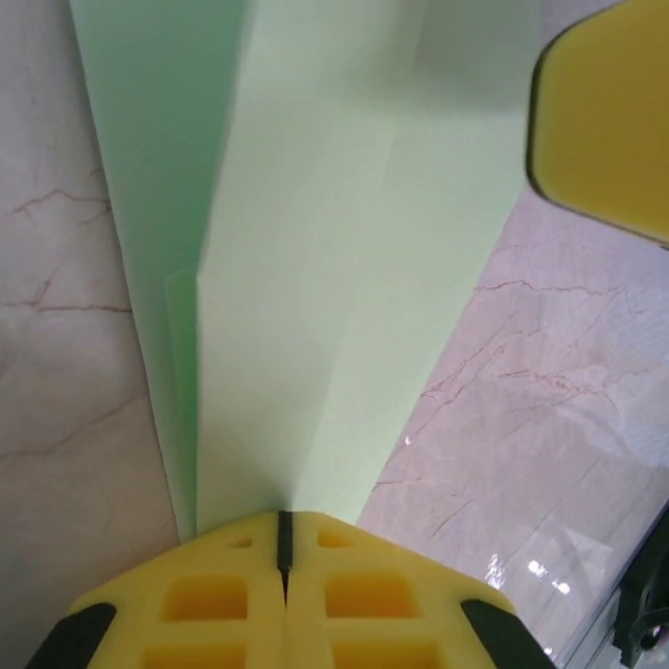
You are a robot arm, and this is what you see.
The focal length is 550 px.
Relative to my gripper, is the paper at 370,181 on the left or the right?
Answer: right
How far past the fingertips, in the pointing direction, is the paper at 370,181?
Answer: 2.7 centimeters
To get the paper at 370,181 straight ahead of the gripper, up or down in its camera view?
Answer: up
